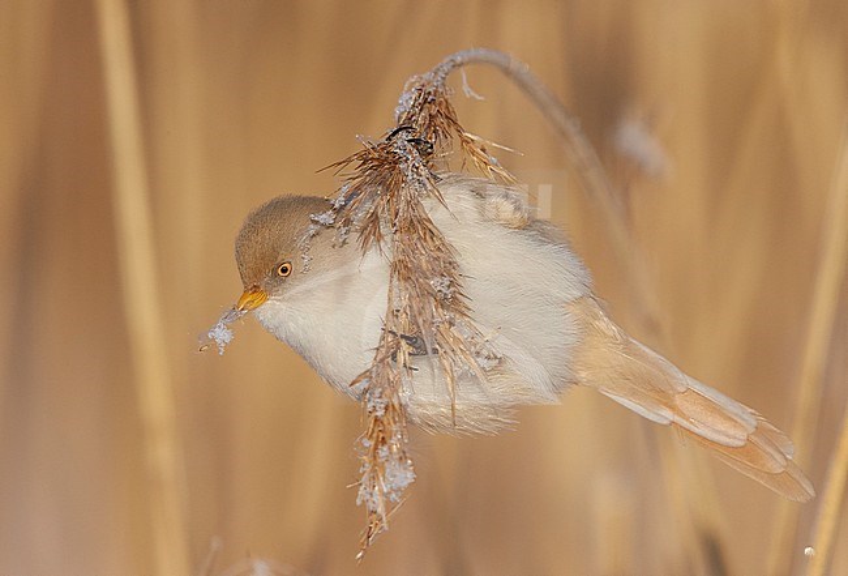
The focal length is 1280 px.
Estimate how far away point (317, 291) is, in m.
0.29
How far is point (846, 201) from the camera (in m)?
0.31
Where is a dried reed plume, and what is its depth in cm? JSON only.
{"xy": [410, 278], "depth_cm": 25.2}
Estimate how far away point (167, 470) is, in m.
0.34
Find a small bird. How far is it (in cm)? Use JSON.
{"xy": [509, 319], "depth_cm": 29.0}
